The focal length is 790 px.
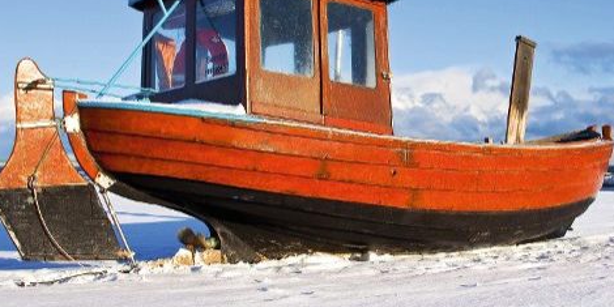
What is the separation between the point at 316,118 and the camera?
6048 millimetres

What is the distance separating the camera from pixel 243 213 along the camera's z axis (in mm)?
5531

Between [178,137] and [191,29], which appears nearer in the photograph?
[178,137]

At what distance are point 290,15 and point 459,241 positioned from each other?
230 cm

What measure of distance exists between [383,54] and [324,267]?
1.91m

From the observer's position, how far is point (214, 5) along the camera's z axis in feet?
20.2

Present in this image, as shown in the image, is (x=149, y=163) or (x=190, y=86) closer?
(x=149, y=163)

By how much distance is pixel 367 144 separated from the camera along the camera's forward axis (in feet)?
18.3

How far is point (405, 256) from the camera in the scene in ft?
20.8

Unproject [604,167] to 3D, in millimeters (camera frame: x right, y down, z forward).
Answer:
(3225, 158, 8326)

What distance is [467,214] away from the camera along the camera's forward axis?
20.6 feet

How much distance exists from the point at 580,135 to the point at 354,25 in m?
4.19

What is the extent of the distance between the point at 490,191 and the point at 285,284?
232 centimetres

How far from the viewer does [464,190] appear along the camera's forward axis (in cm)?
617

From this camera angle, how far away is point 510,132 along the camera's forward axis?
7897 millimetres

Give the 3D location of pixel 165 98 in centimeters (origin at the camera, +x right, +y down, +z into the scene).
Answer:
(-114, -45, 662)

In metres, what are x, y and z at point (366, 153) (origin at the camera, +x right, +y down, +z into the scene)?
(0.42, 0.00, 5.58)

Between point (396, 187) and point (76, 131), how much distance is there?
7.25ft

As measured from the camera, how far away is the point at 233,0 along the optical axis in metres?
6.00

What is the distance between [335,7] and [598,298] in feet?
11.1
